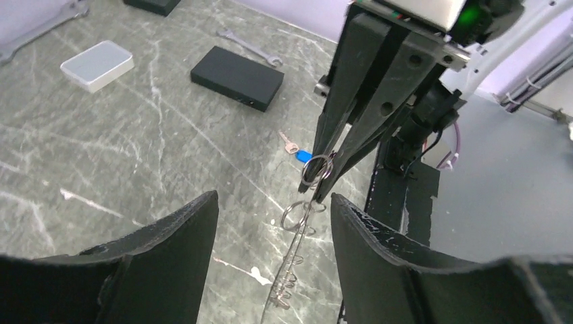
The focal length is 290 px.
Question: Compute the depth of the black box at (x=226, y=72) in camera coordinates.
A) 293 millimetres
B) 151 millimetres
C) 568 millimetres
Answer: C

